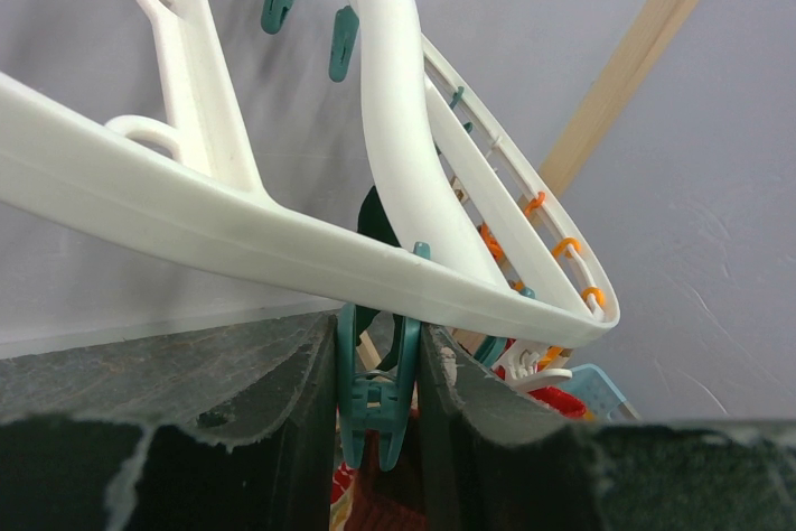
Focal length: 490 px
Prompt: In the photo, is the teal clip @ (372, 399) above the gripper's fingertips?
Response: No.

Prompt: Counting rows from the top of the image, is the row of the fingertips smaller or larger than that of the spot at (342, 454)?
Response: Smaller.

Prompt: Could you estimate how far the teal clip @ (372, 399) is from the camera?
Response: 5.2 in.

